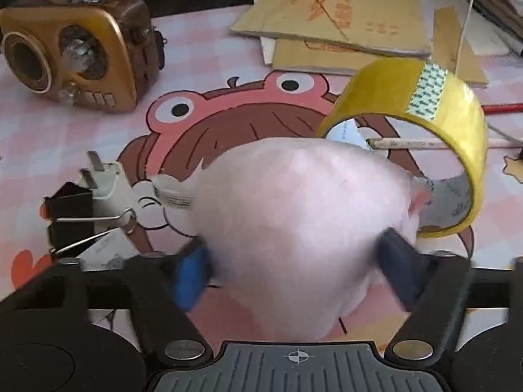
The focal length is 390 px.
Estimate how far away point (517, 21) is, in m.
0.358
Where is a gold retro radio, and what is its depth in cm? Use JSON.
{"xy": [83, 46], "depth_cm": 23.1}
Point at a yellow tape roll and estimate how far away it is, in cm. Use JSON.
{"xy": [422, 94], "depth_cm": 16.5}
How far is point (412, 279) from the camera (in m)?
0.099
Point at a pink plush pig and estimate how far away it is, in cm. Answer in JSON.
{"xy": [292, 216], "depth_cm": 12.5}
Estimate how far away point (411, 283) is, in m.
0.099
